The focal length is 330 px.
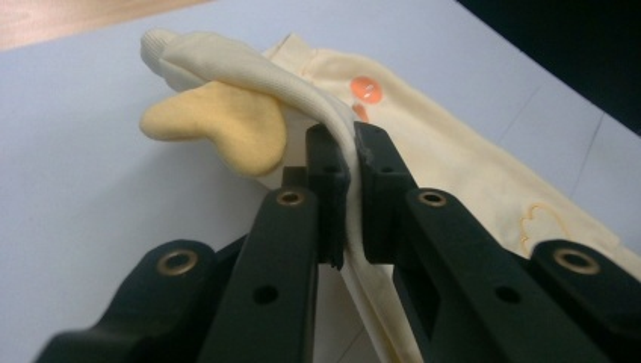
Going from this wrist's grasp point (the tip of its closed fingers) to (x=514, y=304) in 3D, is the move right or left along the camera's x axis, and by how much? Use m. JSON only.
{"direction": "right", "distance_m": 0.026}

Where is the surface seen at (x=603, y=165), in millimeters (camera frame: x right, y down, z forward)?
(344, -20, 396)

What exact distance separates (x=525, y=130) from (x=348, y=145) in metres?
0.36

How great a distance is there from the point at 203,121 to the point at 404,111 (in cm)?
23.2

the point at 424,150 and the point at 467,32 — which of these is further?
the point at 467,32

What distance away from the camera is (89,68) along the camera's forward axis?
9.40 inches

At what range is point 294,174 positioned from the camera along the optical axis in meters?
0.10

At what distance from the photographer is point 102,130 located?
216 mm

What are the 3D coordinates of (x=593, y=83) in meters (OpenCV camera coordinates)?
(0.460, -0.165, 0.549)

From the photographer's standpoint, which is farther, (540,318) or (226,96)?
(226,96)

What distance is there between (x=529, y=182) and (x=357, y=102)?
7.36 inches

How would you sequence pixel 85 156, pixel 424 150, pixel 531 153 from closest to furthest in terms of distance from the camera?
pixel 85 156, pixel 424 150, pixel 531 153

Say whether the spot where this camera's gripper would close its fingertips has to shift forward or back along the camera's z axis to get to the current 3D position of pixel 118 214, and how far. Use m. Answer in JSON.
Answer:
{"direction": "forward", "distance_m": 0.084}

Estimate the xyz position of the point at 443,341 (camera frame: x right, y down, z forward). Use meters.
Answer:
(0.024, 0.031, 0.063)

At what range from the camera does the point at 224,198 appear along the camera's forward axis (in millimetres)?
219

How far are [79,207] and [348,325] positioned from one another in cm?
17.3

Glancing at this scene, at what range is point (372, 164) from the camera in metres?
0.09

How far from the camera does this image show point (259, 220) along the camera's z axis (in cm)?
7.3

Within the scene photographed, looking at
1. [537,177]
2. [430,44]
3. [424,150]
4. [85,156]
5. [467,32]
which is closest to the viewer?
[85,156]

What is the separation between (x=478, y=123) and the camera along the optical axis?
35.8 cm

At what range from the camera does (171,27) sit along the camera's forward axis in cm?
28.7

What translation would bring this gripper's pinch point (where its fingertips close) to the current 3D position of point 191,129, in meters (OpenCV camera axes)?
(-0.052, -0.014, 0.012)

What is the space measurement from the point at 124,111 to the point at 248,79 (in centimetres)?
15.8

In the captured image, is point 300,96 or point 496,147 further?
point 496,147

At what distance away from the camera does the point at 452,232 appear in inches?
2.70

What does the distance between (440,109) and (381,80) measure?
0.07 m

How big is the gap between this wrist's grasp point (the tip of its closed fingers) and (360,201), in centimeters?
1.6
